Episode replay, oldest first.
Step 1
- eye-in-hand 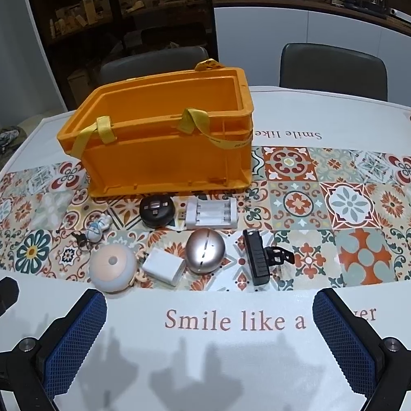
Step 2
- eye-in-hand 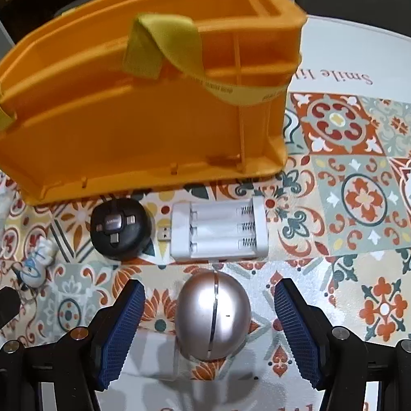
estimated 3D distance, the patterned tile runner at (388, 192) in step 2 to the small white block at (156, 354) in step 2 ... 9.7 in.
